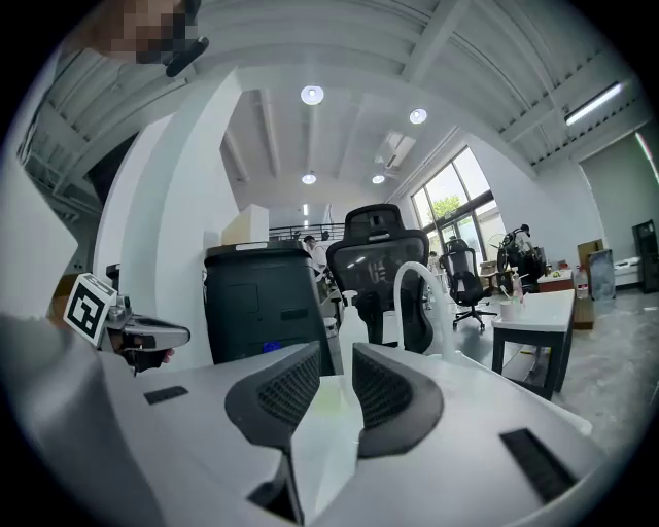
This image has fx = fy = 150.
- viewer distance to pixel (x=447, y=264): 182 centimeters
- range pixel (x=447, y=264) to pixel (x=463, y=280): 31 centimeters
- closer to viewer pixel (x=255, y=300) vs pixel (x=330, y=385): pixel (x=330, y=385)
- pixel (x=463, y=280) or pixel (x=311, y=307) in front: pixel (x=311, y=307)
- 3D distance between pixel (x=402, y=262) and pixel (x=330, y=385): 62 centimeters
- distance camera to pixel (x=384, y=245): 72 centimeters
